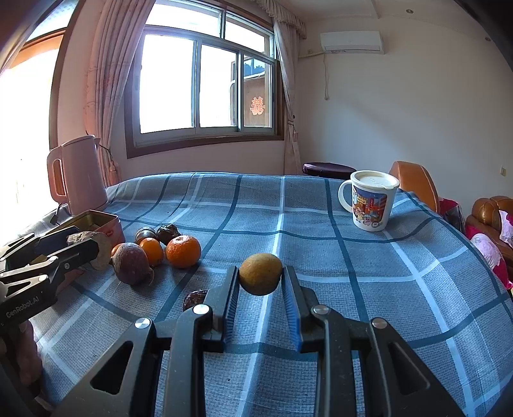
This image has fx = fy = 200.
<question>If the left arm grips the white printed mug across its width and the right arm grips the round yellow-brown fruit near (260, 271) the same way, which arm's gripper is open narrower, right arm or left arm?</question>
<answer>Right arm</answer>
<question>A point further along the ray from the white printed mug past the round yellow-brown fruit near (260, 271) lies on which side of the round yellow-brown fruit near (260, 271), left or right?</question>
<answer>Left</answer>
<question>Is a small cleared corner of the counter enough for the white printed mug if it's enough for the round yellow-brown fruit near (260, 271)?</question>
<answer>No</answer>
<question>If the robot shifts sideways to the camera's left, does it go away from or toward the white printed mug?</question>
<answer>Away from</answer>
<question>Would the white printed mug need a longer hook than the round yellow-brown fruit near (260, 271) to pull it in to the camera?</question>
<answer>Yes</answer>
